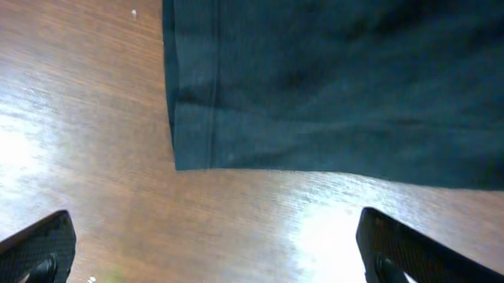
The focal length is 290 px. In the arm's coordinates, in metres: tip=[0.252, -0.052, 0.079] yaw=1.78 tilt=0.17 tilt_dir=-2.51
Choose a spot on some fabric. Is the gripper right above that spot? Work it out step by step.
Fabric: pixel (336, 53)
Spot straight below the gripper: (226, 133)
Offset right in the image ≈ 0.060 m
Offset up in the image ≈ 0.049 m
Image right, in the arm's axes = (cos(yaw), sin(yaw)) = (cos(1.78), sin(1.78)) = (-0.208, 0.978)
Image up, in the arm's axes = (-sin(yaw), cos(yaw)) = (-0.978, -0.208)
Move = offset right * image right + offset up * image up = 0.060 * (-0.208, 0.978) + 0.049 * (-0.978, -0.208) = (-0.060, 0.048) m
Target = tip + move = (0.252, -0.052) + (-0.060, 0.048) = (0.192, -0.004) m
Length of the move = sqrt((-0.060)^2 + 0.048^2) = 0.077 m
Lined up (within 0.02 m)? 0.077 >= 0.02, so no
